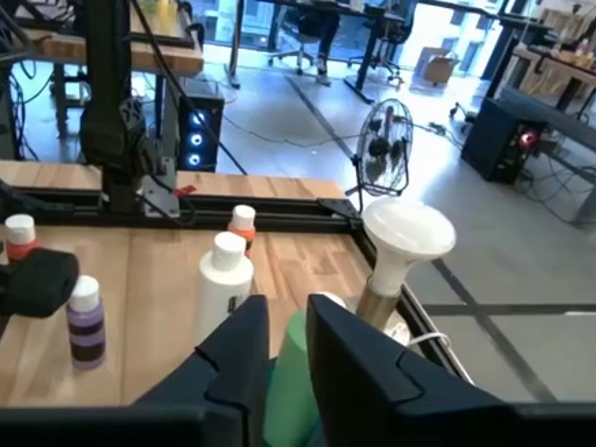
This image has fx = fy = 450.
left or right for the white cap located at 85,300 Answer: The white cap located at 85,300? left.
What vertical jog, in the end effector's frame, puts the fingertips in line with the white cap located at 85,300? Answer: Move the gripper 5.2 inches down.
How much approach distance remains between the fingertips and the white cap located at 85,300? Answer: About 10.0 inches, forward only.
